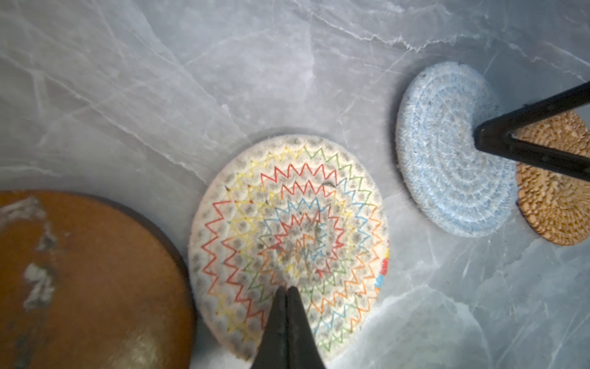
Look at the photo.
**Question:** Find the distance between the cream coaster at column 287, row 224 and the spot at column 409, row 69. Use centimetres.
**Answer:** 13

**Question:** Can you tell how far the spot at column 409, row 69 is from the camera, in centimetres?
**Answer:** 14

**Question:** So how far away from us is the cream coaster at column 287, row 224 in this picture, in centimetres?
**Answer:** 10

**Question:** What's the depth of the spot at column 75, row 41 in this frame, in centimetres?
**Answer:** 9

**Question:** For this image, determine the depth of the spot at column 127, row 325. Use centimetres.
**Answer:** 8

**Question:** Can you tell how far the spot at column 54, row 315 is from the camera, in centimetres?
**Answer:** 7

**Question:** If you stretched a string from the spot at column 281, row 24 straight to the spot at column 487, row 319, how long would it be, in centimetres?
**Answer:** 22

